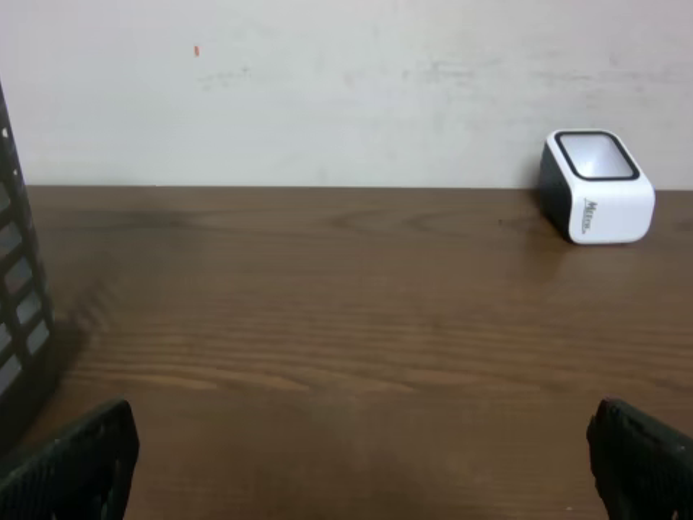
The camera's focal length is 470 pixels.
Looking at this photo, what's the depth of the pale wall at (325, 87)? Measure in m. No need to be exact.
Estimated at 0.57 meters.
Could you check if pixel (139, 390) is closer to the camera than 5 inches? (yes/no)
No.
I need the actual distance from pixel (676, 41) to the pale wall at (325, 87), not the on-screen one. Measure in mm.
That's roughly 406 millimeters.
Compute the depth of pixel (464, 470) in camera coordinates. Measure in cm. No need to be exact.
That's 27 centimeters.
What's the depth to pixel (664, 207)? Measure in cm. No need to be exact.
Roughly 56 centimeters.
